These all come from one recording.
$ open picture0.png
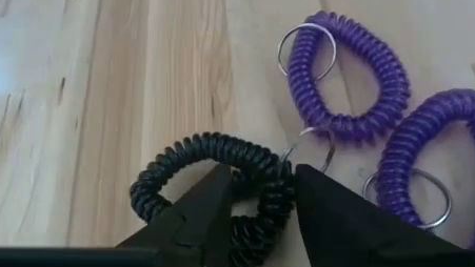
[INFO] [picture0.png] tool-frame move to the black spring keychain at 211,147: left: 18 mm, up: 7 mm, forward: 11 mm
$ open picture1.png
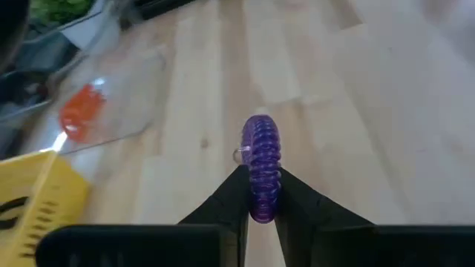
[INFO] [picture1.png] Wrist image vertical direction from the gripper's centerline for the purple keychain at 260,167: up
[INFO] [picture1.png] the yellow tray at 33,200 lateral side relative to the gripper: left
